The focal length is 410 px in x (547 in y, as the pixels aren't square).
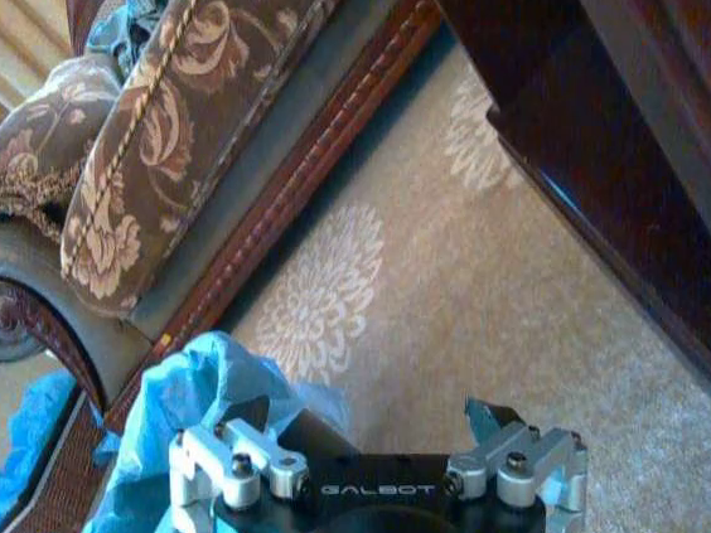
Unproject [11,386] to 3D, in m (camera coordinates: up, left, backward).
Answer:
(-0.493, 1.887, -2.170)

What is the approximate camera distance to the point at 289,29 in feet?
2.374

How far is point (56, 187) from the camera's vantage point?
90.7 centimetres

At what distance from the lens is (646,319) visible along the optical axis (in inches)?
14.92

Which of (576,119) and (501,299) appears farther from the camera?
(501,299)

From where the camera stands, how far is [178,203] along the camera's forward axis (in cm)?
83.1

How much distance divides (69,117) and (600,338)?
112.4 centimetres

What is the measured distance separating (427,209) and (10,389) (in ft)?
8.330

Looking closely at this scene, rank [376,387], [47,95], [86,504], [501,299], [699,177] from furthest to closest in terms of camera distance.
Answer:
[86,504] → [47,95] → [376,387] → [501,299] → [699,177]

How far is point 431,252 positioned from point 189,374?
0.389m

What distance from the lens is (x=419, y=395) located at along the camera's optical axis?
54.3 centimetres

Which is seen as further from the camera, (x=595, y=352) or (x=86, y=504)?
(x=86, y=504)

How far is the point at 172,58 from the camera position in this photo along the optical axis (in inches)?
29.22

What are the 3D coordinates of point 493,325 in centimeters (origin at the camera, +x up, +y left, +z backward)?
(-5.4, -16.8, -50.5)

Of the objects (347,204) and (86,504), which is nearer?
(347,204)

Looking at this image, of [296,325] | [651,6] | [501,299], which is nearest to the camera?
[651,6]

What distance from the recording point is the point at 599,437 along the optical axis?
1.186 ft

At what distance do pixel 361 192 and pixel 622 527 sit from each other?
706 mm

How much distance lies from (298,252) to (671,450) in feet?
2.756

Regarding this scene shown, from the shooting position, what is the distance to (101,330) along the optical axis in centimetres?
100.7

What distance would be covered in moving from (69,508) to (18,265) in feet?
2.622

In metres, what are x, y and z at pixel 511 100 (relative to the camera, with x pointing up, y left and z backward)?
(0.166, -0.207, -0.555)

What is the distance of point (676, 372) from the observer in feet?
1.146
